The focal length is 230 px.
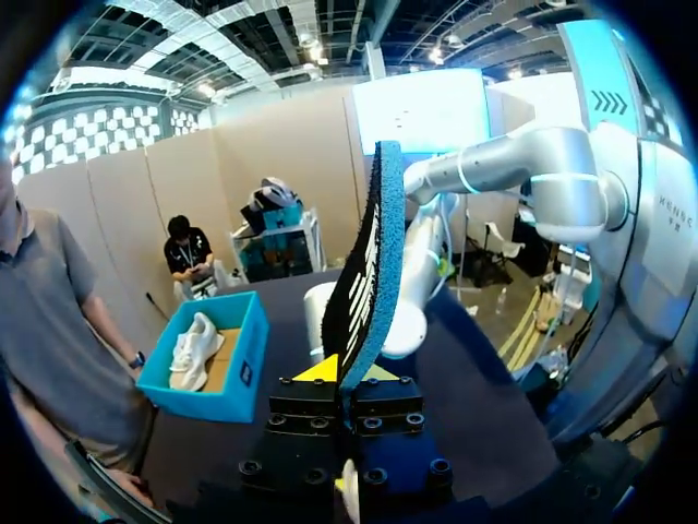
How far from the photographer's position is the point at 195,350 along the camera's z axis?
519 mm

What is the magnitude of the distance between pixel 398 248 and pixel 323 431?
0.215ft

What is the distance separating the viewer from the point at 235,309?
2.258 feet

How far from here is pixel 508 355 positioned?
1221mm

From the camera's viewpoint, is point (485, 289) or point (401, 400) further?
point (485, 289)

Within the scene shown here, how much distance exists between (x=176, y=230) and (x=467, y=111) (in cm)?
227.6

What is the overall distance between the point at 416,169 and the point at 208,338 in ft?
2.446

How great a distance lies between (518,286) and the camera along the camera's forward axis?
71.19 inches

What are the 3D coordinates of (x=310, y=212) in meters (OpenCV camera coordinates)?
(-0.352, -0.526, 2.136)

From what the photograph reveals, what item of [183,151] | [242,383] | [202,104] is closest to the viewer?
[242,383]

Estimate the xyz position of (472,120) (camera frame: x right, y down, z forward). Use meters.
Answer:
(0.831, -0.974, 1.133)

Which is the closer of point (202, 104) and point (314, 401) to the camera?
point (314, 401)

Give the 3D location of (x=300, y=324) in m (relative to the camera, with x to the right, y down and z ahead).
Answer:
(-0.152, 0.185, 0.724)

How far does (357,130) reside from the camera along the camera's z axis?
6.136ft

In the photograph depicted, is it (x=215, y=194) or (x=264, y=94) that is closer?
(x=215, y=194)

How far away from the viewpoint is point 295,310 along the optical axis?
79.6cm

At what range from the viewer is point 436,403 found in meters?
0.425

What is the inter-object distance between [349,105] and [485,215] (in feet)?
5.724

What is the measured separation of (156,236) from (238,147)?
124.1 cm

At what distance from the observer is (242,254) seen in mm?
2062

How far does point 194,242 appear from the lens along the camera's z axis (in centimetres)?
162.5

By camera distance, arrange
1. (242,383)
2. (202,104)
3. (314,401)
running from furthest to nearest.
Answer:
(202,104)
(242,383)
(314,401)

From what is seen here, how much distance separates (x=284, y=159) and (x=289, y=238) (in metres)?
0.838
